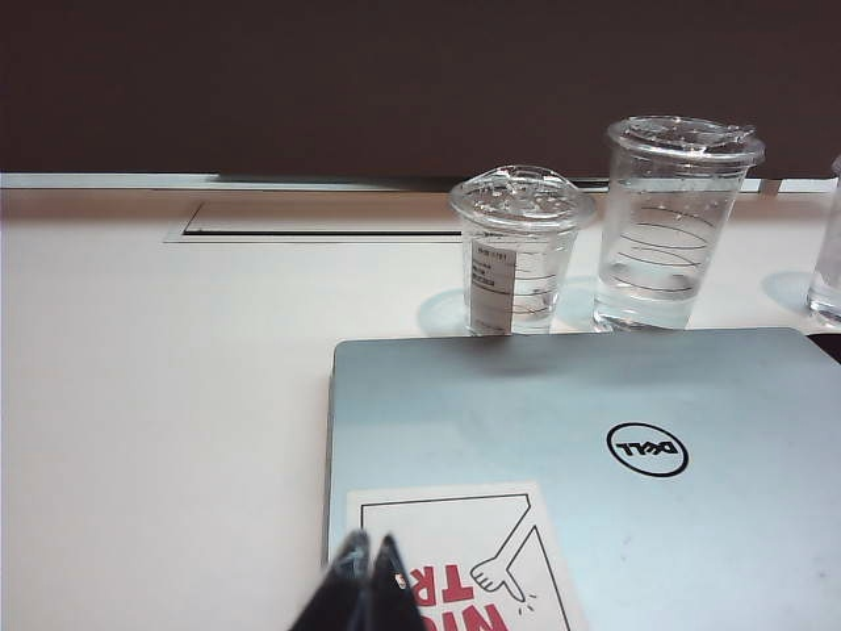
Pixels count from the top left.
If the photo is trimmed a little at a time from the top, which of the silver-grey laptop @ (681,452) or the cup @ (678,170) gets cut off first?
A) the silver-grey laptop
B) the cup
B) the cup
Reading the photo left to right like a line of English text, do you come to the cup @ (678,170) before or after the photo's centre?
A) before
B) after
B) after
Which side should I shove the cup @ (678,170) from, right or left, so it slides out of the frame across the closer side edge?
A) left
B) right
A) left
